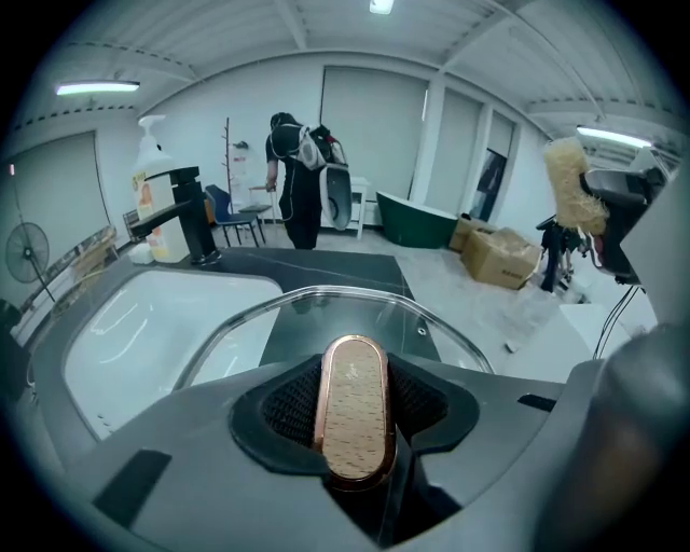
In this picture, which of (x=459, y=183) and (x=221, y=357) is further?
(x=459, y=183)

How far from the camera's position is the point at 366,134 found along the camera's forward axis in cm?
200.8

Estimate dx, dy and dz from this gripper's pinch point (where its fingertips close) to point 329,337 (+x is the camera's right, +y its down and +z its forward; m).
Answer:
(-0.033, 0.021, 0.070)

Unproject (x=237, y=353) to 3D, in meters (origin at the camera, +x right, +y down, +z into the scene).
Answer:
(-0.124, 0.088, 0.148)

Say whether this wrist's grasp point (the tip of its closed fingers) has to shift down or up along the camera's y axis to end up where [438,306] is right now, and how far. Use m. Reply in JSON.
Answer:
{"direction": "down", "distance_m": 0.257}

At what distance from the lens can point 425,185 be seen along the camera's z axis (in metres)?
2.36

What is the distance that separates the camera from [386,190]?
251.0cm

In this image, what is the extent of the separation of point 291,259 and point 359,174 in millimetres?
2574

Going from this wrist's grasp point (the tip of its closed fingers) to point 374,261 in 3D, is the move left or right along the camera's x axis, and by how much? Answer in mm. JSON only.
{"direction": "right", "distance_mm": 39}

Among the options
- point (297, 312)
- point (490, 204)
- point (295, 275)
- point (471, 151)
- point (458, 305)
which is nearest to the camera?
point (297, 312)

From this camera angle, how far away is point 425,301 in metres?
1.44

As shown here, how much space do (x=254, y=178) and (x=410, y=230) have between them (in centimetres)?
249.4

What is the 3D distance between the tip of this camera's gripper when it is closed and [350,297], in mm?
126

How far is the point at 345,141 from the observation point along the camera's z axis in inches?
81.24

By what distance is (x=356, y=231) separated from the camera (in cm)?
257.6

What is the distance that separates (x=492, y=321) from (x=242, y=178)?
3667mm

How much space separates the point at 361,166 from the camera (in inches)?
89.72

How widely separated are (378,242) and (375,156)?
53.11 inches

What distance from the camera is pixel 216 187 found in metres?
1.44

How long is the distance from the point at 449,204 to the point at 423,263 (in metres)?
1.51

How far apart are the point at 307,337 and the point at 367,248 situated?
2070mm

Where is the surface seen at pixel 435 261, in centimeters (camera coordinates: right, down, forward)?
(114.8, -16.1, 208.4)

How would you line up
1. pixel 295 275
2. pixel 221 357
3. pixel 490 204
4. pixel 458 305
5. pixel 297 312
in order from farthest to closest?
pixel 490 204, pixel 458 305, pixel 295 275, pixel 297 312, pixel 221 357

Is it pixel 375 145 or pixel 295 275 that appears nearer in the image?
pixel 295 275

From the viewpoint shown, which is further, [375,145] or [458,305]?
[375,145]

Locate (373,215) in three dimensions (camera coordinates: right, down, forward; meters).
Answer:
(0.371, -0.947, 2.560)

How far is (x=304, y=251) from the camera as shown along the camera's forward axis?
320 mm
